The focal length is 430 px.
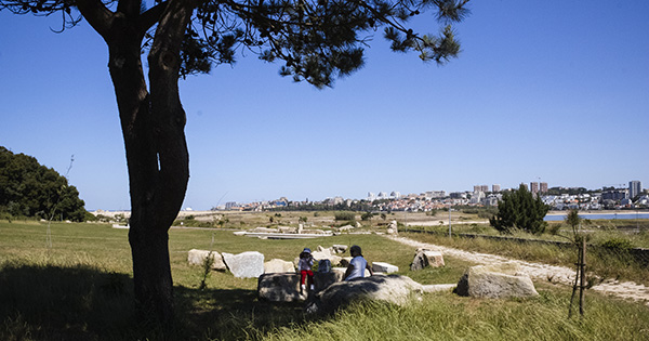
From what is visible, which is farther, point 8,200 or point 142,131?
point 8,200

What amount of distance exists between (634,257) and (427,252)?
5649mm

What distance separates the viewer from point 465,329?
436 cm

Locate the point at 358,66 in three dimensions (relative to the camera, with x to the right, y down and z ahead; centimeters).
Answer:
(59, -179, 745)

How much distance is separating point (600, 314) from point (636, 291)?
6012 millimetres

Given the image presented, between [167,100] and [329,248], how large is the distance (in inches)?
733

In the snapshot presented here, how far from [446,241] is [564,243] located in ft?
28.3

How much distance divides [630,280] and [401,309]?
8.65 meters

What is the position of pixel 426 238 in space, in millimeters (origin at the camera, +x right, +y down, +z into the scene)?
(6239, 4159, 26406)

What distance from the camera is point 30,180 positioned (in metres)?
35.7

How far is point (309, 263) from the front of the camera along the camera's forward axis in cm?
959

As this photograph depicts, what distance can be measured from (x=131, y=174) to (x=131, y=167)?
0.10 metres

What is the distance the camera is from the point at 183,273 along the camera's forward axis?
12.0m

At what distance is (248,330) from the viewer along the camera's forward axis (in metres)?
5.15

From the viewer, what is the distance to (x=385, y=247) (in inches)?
875

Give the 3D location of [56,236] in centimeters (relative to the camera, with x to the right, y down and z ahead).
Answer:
(-1142, 281, 1845)

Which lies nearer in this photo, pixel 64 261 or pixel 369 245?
pixel 64 261

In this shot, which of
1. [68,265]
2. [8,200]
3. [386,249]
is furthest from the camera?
[8,200]

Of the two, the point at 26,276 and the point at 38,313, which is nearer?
the point at 38,313

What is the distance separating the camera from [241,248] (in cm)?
2172

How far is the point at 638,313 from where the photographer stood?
5.05 m

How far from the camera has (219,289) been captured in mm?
10258

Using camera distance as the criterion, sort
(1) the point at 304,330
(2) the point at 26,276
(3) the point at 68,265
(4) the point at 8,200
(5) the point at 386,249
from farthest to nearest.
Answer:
(4) the point at 8,200 > (5) the point at 386,249 > (3) the point at 68,265 > (2) the point at 26,276 > (1) the point at 304,330
